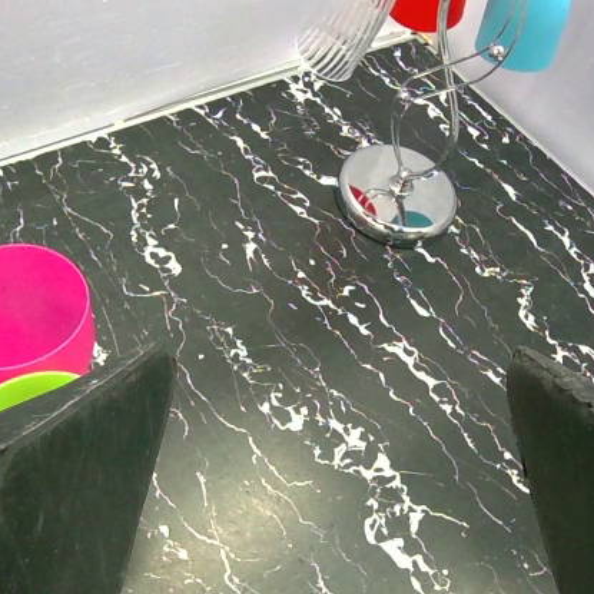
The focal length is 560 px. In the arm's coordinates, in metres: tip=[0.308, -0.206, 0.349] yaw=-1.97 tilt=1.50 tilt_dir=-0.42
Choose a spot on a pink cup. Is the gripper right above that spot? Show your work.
Pink cup: pixel (6, 314)
Where the gripper would land: (230, 569)
Error right in the picture ~ -0.170 m
Error up in the picture ~ 0.126 m
Picture right, in the arm's axes = (cos(yaw), sin(yaw)) = (cos(-1.97), sin(-1.97)) = (-0.389, -0.921)
Picture up, in the arm's axes = (-sin(yaw), cos(yaw)) = (0.921, -0.389)
Move = error right * picture right + error up * picture up = -0.170 * (-0.389, -0.921) + 0.126 * (0.921, -0.389) = (0.182, 0.108) m
Goal = tip + move = (0.308, -0.206) + (0.182, 0.108) = (0.490, -0.098) m
Distance to move = sqrt(0.182**2 + 0.108**2) = 0.212 m
Lined up (within 0.02 m)? 0.212 >= 0.02, so no
